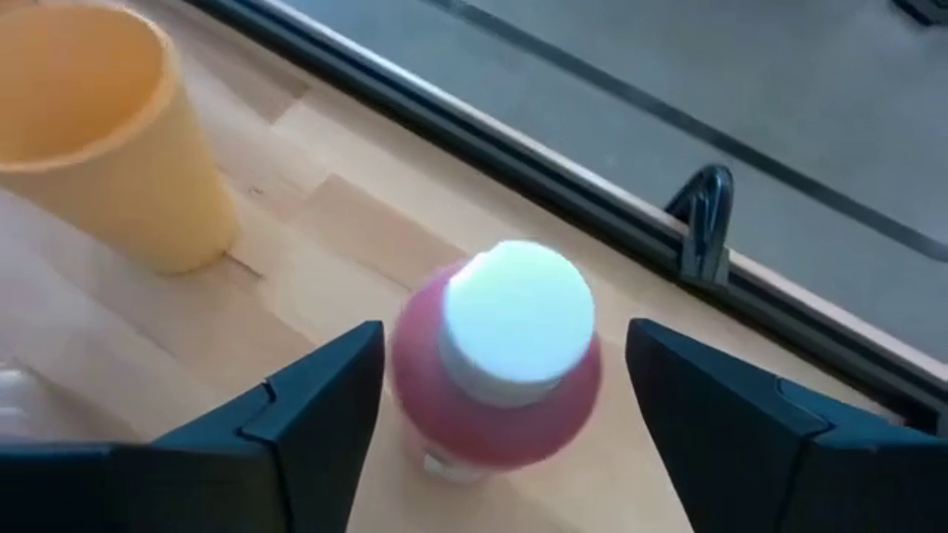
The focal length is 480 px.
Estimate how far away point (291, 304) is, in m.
0.249
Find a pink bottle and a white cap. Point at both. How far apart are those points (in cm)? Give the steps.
Pink bottle: pixel (495, 363), depth ~ 8.0 cm
White cap: pixel (519, 319), depth ~ 8.3 cm
Gap across the image ~ 0.8 cm
Depth gap = 8.3 - 8.0 = 0.3 cm
Distance = sqrt(gap across the image**2 + depth gap**2) = sqrt(0.8**2 + 0.3**2) = 0.9 cm
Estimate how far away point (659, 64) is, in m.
1.634
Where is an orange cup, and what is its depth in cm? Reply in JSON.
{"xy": [107, 160], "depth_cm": 16.1}
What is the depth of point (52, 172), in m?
0.154
